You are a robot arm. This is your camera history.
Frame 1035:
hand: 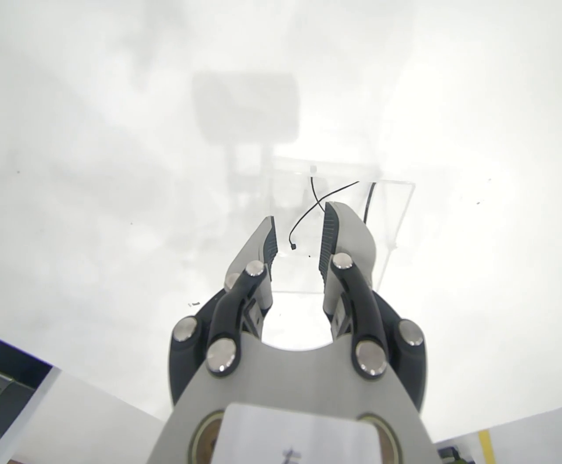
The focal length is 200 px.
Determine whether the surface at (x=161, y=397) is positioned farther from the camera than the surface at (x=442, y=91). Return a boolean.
True
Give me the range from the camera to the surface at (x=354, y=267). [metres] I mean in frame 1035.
Approx. 0.083 metres.
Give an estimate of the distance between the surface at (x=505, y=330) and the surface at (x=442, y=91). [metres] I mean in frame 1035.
Approx. 0.297 metres.
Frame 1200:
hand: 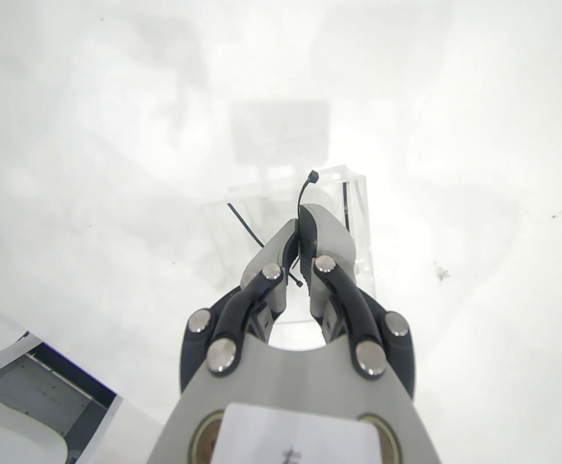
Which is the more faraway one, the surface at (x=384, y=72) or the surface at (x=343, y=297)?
The surface at (x=384, y=72).
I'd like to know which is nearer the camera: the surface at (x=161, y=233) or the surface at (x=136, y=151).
The surface at (x=136, y=151).
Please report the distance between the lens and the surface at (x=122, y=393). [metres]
Approx. 0.256 metres.
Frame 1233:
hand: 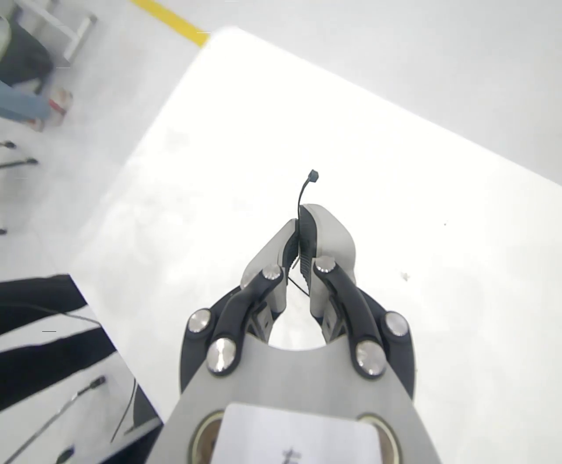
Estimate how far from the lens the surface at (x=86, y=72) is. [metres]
Approx. 1.638 metres.
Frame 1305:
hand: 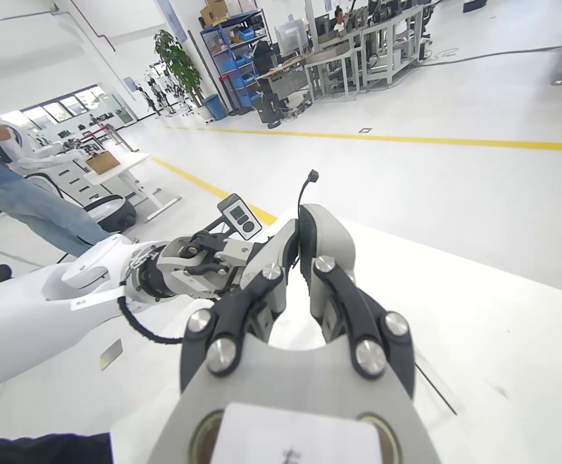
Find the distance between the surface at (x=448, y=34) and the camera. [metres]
Approx. 3.873 metres.
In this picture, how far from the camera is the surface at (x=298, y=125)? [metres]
Approx. 3.168 metres.
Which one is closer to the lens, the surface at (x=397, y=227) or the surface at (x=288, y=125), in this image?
The surface at (x=397, y=227).
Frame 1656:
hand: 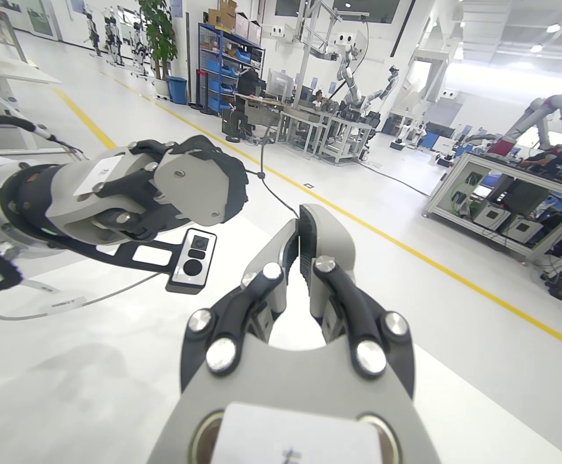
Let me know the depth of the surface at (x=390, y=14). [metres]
Approx. 4.699 metres.
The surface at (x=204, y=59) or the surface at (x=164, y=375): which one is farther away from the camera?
The surface at (x=204, y=59).
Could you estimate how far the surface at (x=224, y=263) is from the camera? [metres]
Approx. 0.454 metres.
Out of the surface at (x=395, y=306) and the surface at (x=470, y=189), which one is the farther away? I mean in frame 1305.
The surface at (x=470, y=189).
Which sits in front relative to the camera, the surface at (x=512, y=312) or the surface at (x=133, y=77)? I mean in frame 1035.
The surface at (x=133, y=77).
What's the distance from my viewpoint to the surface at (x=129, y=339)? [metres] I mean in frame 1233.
Approx. 0.342 metres.
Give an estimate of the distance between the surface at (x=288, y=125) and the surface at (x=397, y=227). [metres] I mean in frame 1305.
Approx. 2.734 metres.
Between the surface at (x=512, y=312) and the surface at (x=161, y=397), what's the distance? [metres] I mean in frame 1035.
Approx. 0.465 metres.
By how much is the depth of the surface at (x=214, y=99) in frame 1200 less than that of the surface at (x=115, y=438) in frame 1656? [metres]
0.084 metres.
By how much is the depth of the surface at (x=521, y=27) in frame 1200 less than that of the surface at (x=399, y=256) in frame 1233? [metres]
0.145 metres.
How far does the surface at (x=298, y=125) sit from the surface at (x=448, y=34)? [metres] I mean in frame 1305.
Approx. 3.739 metres.
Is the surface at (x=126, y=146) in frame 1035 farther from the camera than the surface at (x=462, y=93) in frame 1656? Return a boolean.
False
